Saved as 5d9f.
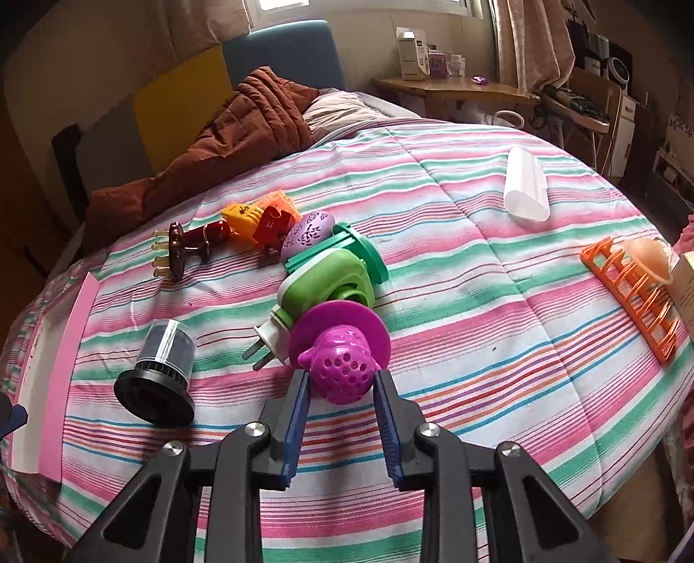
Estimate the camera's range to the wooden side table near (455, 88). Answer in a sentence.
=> The estimated depth of the wooden side table near (455, 88) from the camera is 680 mm.
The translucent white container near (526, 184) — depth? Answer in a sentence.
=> Looking through the camera, the translucent white container near (526, 184) is about 240 mm away.
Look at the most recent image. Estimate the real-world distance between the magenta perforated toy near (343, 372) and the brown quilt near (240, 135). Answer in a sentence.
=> The 3D distance between the magenta perforated toy near (343, 372) and the brown quilt near (240, 135) comes to 477 mm.
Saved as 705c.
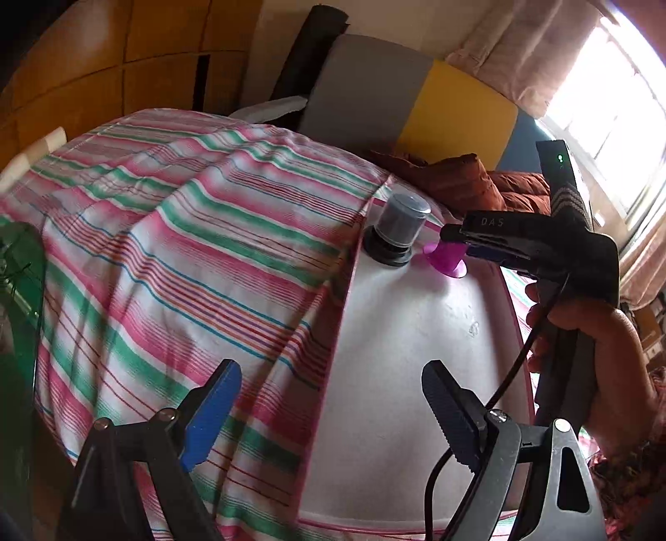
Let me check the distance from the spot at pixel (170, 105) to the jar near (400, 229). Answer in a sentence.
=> A straight line from the spot at pixel (170, 105) to the jar near (400, 229) would be 1052 mm long.
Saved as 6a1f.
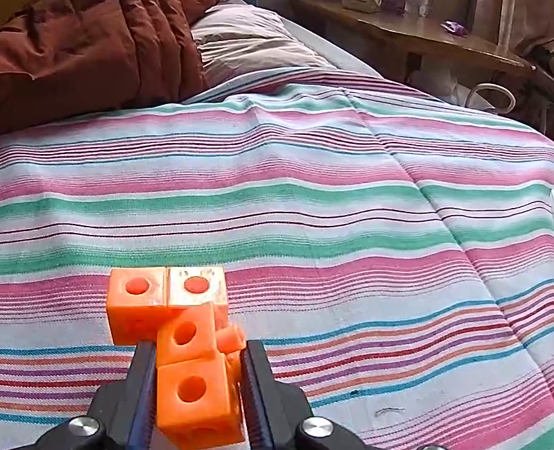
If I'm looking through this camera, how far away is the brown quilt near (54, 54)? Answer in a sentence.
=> As far as I can tell, the brown quilt near (54, 54) is 293 mm from the camera.
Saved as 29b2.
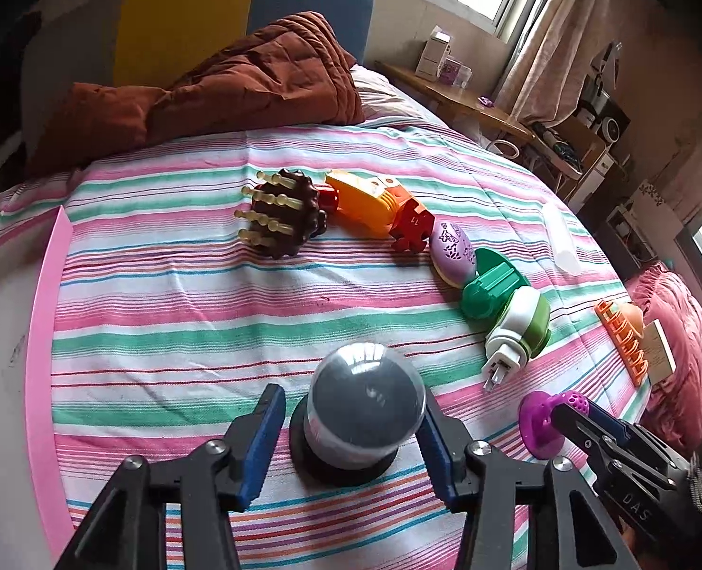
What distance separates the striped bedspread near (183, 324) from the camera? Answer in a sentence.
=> The depth of the striped bedspread near (183, 324) is 155 mm.
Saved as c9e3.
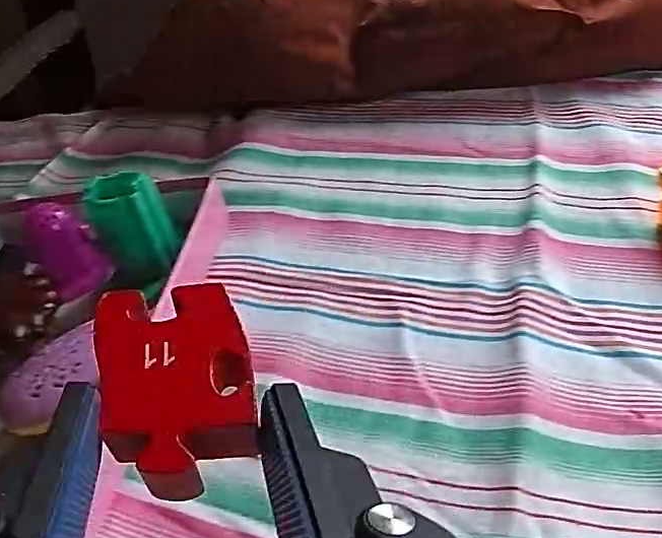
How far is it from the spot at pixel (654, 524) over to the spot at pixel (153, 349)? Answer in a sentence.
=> In the real scene, the spot at pixel (654, 524) and the spot at pixel (153, 349) are separated by 179 mm, point to point.
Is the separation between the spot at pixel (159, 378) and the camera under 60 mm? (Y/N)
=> N
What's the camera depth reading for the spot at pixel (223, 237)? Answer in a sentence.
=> The distance from the camera to the spot at pixel (223, 237) is 338 mm.
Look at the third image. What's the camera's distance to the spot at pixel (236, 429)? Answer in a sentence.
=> In camera coordinates, the spot at pixel (236, 429) has a depth of 94 mm.
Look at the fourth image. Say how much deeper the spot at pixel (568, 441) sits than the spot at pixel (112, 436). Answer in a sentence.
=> The camera's distance to the spot at pixel (568, 441) is greater than its distance to the spot at pixel (112, 436) by 65 mm.
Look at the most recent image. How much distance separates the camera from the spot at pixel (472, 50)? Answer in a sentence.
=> As far as I can tell, the spot at pixel (472, 50) is 410 mm from the camera.
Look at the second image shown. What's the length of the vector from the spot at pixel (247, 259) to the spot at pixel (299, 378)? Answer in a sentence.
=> The spot at pixel (247, 259) and the spot at pixel (299, 378) sit about 116 mm from each other.
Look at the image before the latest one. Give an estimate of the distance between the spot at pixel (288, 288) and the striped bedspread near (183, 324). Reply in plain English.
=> Straight-line distance, the spot at pixel (288, 288) to the striped bedspread near (183, 324): 74 mm.
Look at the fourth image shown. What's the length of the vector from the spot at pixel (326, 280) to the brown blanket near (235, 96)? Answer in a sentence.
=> The straight-line distance between the spot at pixel (326, 280) and the brown blanket near (235, 96) is 271 mm.
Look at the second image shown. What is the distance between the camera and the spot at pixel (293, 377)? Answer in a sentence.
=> The estimated depth of the spot at pixel (293, 377) from the camera is 156 mm.
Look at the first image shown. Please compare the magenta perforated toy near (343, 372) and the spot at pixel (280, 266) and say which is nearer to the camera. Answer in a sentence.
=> Out of the magenta perforated toy near (343, 372) and the spot at pixel (280, 266), closest to the camera is the magenta perforated toy near (343, 372).
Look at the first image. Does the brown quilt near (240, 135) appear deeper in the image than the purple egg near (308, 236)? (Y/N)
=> Y
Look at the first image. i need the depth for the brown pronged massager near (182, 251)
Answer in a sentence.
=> The distance between the lens and the brown pronged massager near (182, 251) is 237 mm.
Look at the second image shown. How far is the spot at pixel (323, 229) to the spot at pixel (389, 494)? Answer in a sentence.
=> The distance from the spot at pixel (323, 229) to the spot at pixel (389, 494) is 249 mm.
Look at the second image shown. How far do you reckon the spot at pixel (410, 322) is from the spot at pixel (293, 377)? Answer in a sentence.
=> A straight line from the spot at pixel (410, 322) to the spot at pixel (293, 377) would be 114 mm long.
